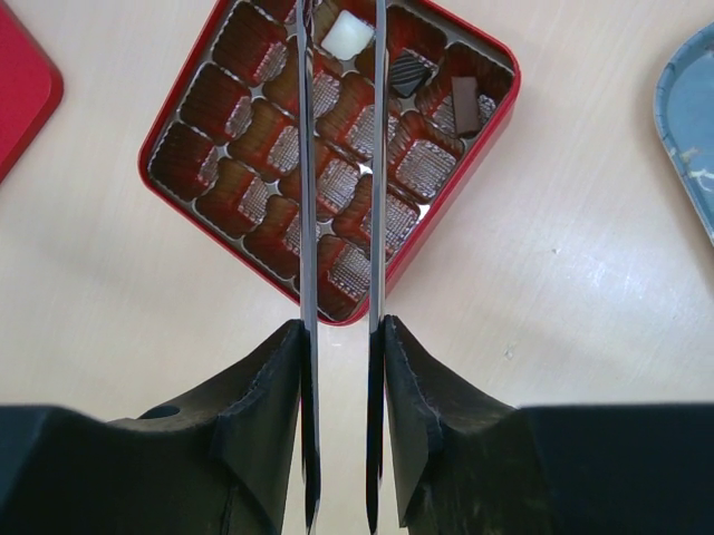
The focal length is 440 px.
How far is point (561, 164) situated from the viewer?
27.5 centimetres

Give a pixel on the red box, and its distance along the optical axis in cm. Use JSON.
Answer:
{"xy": [212, 99], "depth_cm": 29.2}

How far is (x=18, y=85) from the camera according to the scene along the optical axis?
38.0 centimetres

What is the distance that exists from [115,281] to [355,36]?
0.276 meters

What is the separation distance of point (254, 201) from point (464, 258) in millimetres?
146

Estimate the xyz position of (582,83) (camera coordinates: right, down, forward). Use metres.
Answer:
(0.138, -0.116, 0.269)

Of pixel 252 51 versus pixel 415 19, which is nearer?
pixel 415 19

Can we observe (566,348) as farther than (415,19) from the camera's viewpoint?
Yes

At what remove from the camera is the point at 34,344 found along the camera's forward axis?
40.2cm

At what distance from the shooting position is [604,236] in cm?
27.1

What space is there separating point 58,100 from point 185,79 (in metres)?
0.178

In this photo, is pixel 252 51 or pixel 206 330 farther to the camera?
pixel 206 330

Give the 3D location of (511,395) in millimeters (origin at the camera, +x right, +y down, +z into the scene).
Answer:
(101, 83, 292)

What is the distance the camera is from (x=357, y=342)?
1.045 feet

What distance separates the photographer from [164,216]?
356 mm

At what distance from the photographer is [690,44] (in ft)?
0.779

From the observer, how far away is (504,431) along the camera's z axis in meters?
0.036

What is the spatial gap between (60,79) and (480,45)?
35.3 cm
